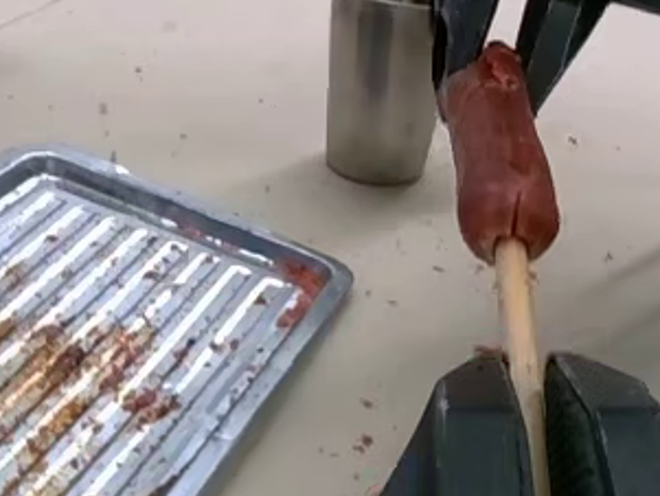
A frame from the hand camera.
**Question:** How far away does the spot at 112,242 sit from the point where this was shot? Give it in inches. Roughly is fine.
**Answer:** The spot at 112,242 sits about 13in away.

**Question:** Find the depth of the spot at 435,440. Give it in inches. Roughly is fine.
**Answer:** 3in or so.

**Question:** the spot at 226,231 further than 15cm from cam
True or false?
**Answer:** true

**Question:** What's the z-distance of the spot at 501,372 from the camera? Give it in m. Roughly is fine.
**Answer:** Its depth is about 0.09m.

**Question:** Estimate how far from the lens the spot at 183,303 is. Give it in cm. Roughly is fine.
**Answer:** It's 30cm away.

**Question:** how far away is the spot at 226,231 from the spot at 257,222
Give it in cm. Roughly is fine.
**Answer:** Approximately 2cm.

